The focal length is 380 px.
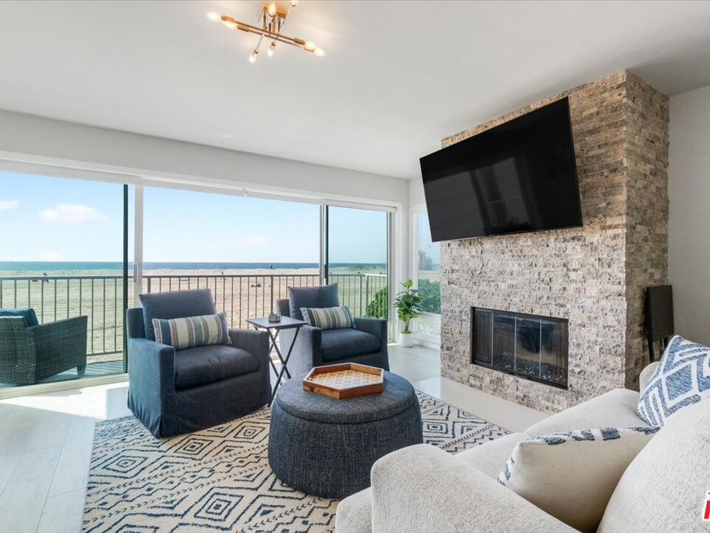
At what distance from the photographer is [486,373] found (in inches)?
133

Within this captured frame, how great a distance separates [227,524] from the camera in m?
1.62

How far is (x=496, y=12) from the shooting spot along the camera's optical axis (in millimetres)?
1878

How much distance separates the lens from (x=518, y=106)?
303 centimetres

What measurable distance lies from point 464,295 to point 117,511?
2.93 meters

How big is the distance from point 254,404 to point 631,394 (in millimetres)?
2361

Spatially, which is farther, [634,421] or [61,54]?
[61,54]

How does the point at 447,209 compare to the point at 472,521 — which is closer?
the point at 472,521

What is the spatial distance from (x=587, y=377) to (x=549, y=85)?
208cm

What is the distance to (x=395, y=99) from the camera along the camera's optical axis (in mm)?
2882

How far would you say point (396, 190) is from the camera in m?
5.42

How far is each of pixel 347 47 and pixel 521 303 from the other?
7.46 ft

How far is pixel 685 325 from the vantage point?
2713mm

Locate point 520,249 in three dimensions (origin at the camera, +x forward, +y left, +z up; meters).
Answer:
(3.07, -1.36, 0.14)

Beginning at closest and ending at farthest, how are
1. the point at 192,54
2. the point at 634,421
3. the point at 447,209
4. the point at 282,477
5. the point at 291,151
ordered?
the point at 634,421, the point at 282,477, the point at 192,54, the point at 447,209, the point at 291,151

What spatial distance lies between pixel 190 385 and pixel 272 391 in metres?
0.78

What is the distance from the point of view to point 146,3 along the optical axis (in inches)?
72.9

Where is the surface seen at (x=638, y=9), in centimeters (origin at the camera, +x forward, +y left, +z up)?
(183, -140, 126)

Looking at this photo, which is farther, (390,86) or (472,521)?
(390,86)

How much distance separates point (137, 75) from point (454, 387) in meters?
3.46

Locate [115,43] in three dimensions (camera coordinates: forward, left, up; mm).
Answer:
(2193, 1367, 1272)

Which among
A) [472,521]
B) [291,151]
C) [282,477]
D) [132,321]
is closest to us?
[472,521]

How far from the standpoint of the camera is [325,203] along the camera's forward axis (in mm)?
4884
